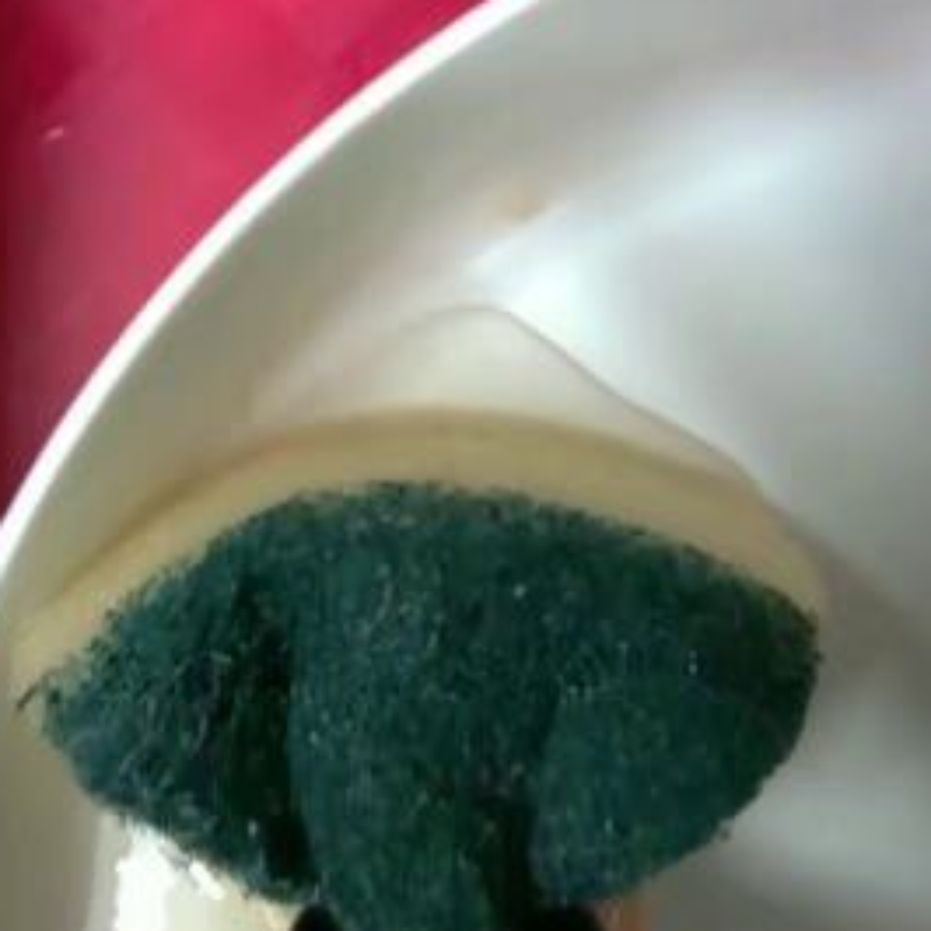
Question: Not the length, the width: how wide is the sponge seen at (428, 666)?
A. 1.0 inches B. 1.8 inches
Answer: B.

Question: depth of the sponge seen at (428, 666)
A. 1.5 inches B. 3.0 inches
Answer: B.

